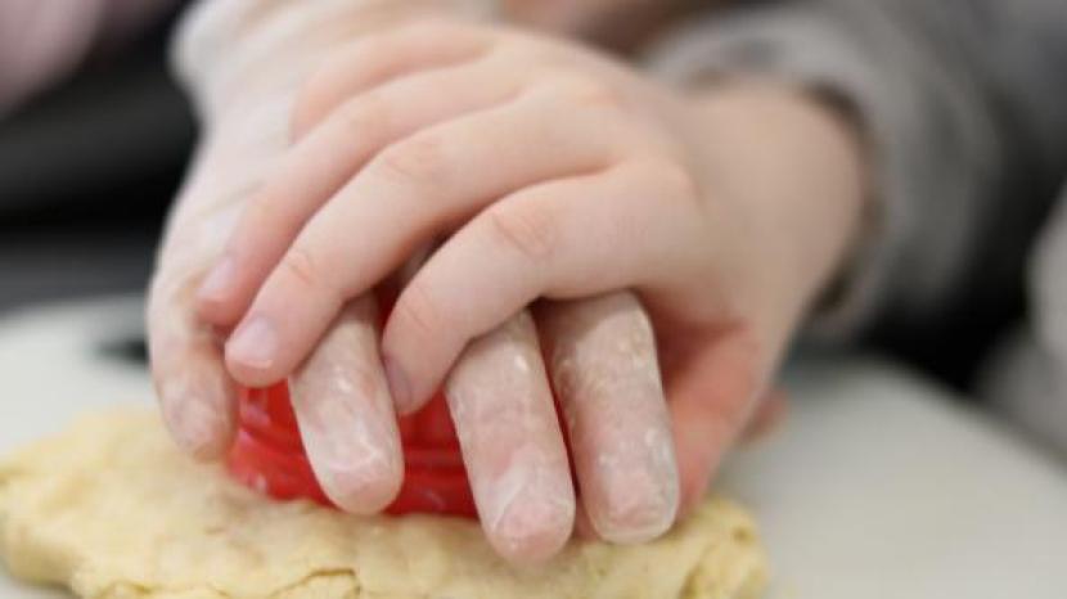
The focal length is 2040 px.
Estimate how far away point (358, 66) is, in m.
0.488
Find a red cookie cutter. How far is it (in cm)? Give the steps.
Position in the image: (295, 476)
Opposite edges: (238, 440), (464, 473)
Span in the image = √((464 - 238)² + (473 - 440)²) = 228 px
Physical span ≈ 5.0 cm
Depth = focal length · physical span / span in the image = 2040 · 5.0 / 228 = 44.7 cm
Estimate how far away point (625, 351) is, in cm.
44.1
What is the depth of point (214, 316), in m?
0.438
